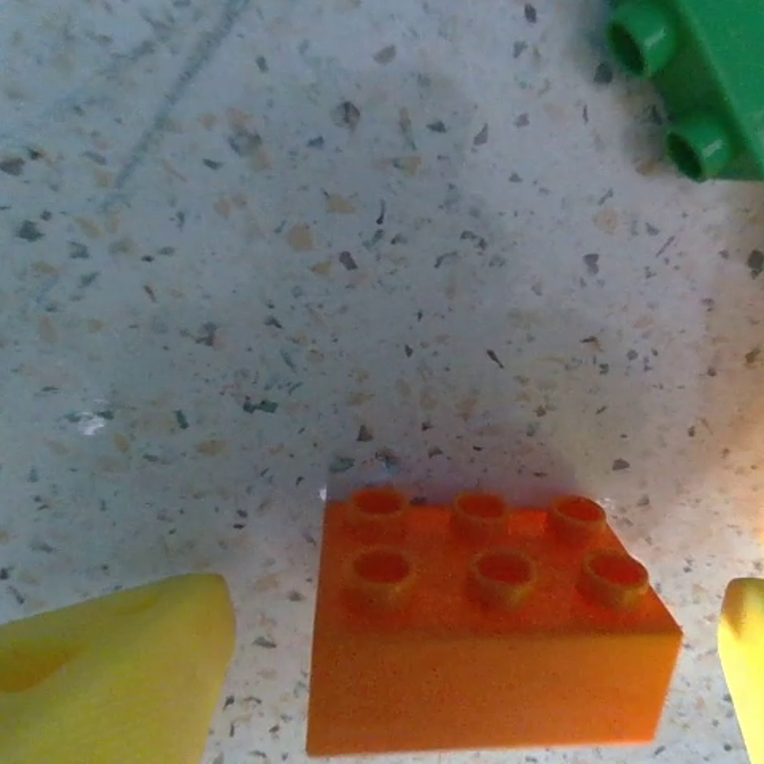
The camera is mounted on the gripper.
Query: From the jaws, how far left or right is the orange brick located at <483, 624>?
Result: Right: 1 millimetre.
